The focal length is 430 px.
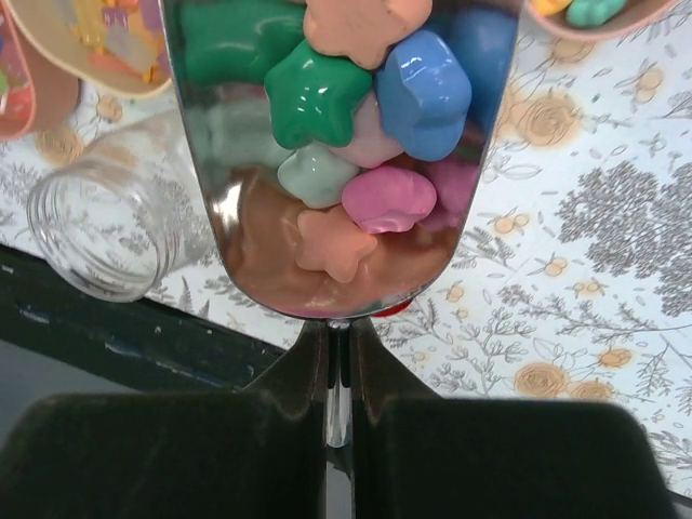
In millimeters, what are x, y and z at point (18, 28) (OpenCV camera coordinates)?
(-176, -127, 226)

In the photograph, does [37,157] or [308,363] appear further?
[37,157]

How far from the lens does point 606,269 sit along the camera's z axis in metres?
0.278

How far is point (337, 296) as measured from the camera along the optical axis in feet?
0.364

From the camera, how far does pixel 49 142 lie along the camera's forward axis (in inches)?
12.08

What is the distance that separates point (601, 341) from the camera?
0.306m

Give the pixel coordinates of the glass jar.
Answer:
[103,233]

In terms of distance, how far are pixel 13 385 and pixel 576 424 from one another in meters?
0.621

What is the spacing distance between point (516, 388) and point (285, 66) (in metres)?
0.334

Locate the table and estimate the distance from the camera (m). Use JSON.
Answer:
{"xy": [606, 249], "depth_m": 0.271}

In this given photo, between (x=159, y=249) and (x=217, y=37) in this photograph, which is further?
(x=159, y=249)

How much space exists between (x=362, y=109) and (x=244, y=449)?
71 mm

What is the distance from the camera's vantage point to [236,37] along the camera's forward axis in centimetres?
7.8

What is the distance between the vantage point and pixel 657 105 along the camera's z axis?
0.738 ft

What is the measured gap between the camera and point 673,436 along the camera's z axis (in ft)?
1.115

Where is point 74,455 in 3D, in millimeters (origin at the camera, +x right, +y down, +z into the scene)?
(-20, 14, 31)

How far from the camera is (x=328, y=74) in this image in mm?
81

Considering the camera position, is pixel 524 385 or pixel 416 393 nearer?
pixel 416 393

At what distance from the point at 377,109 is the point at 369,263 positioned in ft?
0.123
